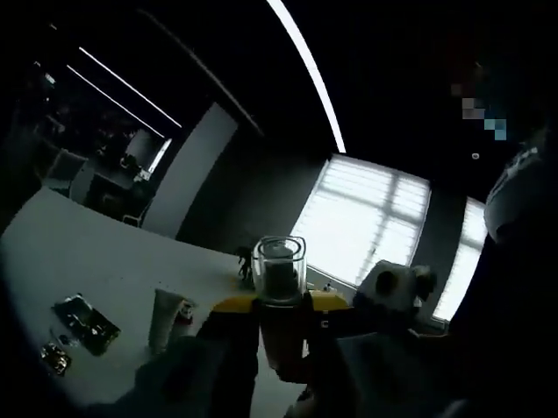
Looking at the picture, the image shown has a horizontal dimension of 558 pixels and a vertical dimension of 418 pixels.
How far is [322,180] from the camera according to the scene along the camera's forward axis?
2.916m

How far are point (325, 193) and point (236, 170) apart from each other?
190.7 cm

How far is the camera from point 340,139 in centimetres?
224.4

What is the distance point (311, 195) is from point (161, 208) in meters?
2.392

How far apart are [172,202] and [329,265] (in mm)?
2616

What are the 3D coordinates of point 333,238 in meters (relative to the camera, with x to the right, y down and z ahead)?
(0.772, 0.421, 2.516)

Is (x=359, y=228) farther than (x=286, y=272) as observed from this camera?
Yes

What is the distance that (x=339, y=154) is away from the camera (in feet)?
9.428

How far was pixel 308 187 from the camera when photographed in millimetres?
2887

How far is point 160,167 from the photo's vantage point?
8.658ft

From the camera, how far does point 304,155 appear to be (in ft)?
10.286

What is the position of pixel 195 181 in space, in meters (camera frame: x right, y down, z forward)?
(-1.436, -0.464, 2.927)

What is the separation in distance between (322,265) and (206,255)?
1728mm

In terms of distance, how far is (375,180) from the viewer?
2500 mm

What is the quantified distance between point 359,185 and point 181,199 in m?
2.869

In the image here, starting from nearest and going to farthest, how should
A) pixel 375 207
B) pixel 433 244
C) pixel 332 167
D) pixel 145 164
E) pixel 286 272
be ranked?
pixel 286 272
pixel 433 244
pixel 375 207
pixel 332 167
pixel 145 164

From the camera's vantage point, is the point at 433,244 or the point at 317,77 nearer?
the point at 317,77

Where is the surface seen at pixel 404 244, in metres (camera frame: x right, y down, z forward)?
(1.673, 0.469, 2.024)

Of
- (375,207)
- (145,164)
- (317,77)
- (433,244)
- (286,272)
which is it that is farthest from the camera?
(145,164)

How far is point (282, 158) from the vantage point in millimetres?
3311

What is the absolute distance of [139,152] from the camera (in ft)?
13.942

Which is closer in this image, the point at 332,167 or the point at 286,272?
the point at 286,272

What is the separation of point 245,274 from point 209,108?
2779 millimetres
